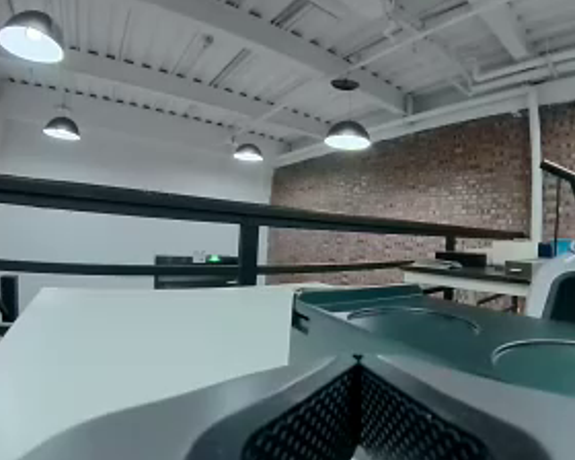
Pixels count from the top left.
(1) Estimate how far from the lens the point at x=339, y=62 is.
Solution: 274.2 centimeters
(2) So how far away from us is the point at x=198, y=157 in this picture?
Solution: 475.0 centimeters
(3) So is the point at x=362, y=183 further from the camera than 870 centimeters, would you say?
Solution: No
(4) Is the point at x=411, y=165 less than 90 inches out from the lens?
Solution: No
